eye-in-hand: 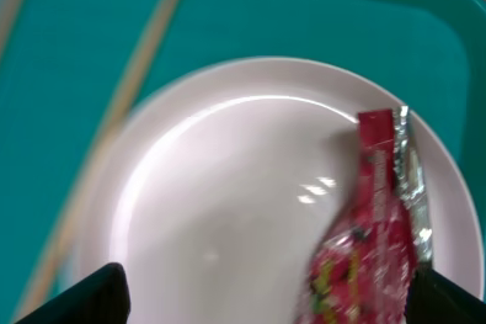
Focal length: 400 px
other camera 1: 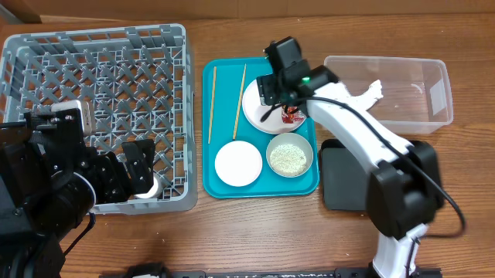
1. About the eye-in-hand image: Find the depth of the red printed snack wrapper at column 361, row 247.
Approx. 0.178 meters
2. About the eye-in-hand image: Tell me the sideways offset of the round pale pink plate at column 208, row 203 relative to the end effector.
0.029 meters to the left
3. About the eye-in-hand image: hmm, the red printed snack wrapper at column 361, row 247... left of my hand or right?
Right
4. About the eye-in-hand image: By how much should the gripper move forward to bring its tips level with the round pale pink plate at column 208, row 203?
Approx. 0.096 meters
